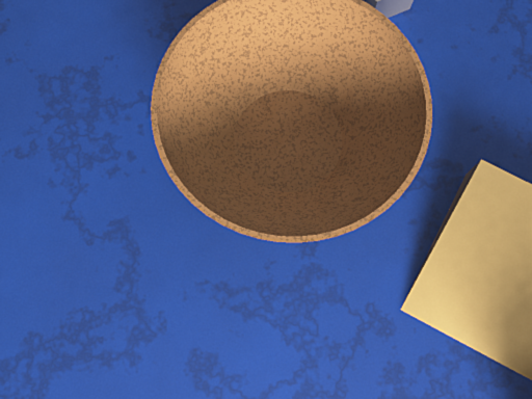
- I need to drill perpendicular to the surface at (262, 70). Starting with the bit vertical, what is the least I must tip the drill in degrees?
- Around 45°.
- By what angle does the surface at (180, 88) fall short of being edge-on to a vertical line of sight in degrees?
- Around 31°.
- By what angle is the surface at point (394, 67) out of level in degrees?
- Around 63°.
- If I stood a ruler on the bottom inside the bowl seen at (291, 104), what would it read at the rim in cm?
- Around 4 centimeters.
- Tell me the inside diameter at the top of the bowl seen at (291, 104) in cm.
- Around 11 centimeters.
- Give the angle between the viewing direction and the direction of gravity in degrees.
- Around 15°.
